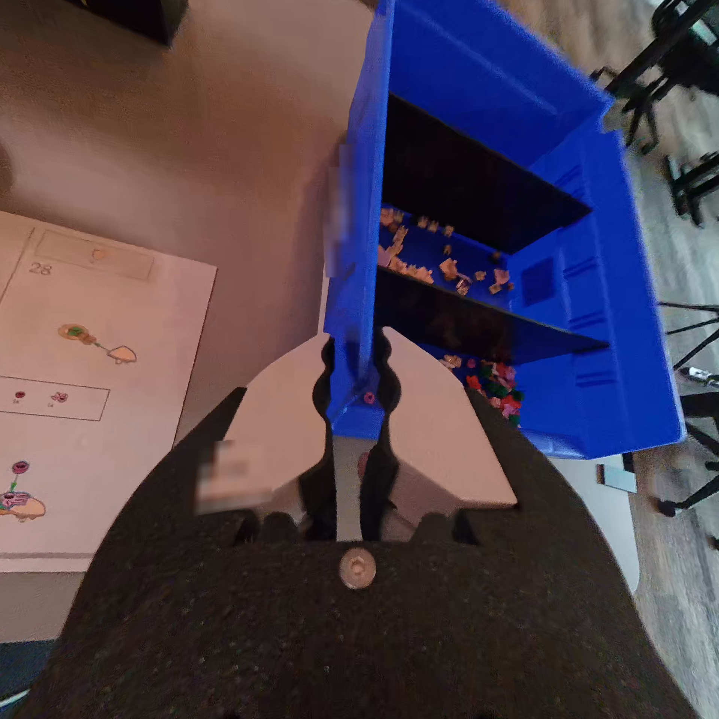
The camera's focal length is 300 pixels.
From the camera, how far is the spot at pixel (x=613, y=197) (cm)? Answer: 23.4 centimetres
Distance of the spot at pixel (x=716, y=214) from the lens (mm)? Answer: 2428 millimetres
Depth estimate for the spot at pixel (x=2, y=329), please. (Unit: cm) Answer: 15.6 centimetres
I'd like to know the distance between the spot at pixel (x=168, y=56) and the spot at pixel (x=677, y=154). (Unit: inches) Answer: 147.9 inches
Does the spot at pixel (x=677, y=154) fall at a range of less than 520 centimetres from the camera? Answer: Yes
